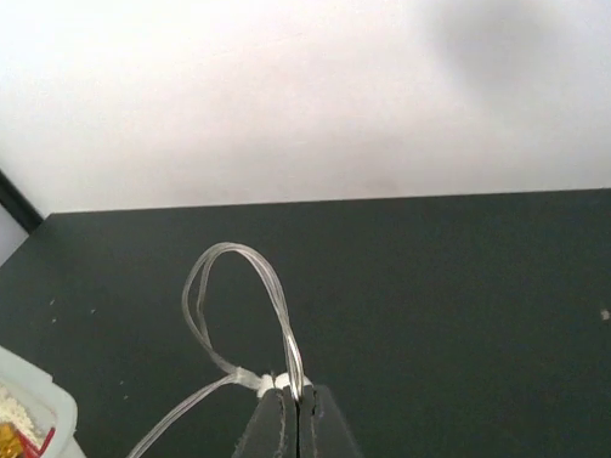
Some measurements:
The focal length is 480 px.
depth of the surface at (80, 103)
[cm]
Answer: Roughly 58.0 cm from the viewpoint.
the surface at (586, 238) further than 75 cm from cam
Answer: no
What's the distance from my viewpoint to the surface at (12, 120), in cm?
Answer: The camera is 65.1 cm from the surface at (12, 120).
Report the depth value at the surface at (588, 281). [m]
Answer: I'd estimate 0.372 m.
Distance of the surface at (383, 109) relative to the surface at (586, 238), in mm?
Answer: Approximately 206 mm.
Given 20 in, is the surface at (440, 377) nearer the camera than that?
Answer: yes
